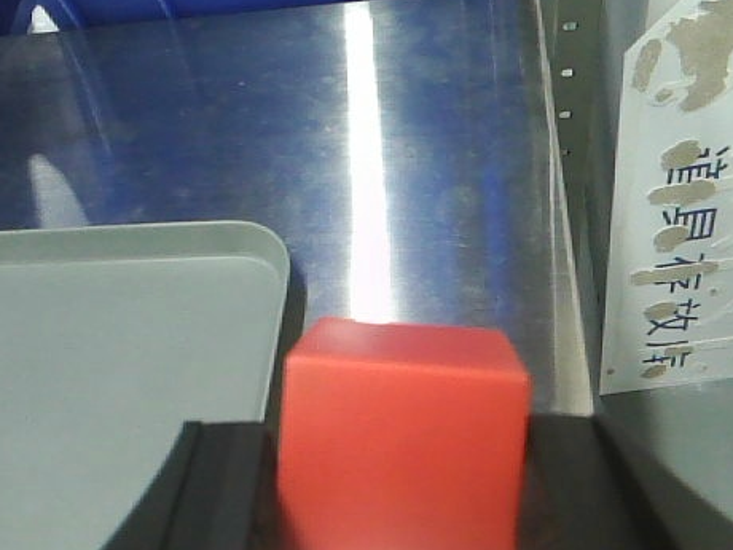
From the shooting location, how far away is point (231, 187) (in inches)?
16.70

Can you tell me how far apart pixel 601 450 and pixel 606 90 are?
791mm

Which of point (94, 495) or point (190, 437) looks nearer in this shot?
point (190, 437)

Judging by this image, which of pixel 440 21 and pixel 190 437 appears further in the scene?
pixel 440 21

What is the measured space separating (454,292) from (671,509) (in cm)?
27.2

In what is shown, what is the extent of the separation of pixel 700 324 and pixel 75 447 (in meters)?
0.914

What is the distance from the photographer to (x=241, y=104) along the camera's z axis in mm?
469

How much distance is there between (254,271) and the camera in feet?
1.237

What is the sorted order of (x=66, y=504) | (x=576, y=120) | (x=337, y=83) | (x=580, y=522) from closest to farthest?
(x=580, y=522) < (x=66, y=504) < (x=337, y=83) < (x=576, y=120)

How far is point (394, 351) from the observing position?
0.106 metres

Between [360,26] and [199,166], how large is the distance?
0.472 ft

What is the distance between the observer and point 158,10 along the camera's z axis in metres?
0.555

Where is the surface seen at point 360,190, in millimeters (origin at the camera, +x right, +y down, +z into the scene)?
(-3, -44, 406)

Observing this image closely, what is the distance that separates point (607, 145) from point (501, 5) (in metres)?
0.411

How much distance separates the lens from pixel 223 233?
37.8 centimetres

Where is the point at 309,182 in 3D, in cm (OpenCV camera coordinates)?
(-3.0, -4.9, 41.6)

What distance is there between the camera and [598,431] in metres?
0.103

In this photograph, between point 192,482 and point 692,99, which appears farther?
point 692,99

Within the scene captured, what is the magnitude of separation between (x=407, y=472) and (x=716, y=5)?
0.731 meters

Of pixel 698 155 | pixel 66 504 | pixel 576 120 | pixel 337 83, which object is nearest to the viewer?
pixel 66 504

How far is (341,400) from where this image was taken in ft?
0.332

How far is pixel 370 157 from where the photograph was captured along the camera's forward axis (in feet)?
1.380

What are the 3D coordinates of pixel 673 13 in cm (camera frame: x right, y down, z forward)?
(28.0, -23.9, 71.2)
